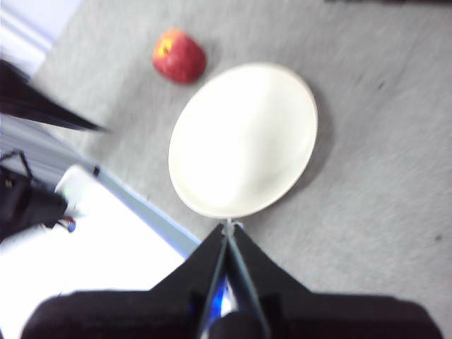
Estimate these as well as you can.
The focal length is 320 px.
the apple left/right of gripper:
left
the apple depth along approach from fingertips:
35.4 cm
vertical aim offset for the apple, gripper frame:
5.7 cm up
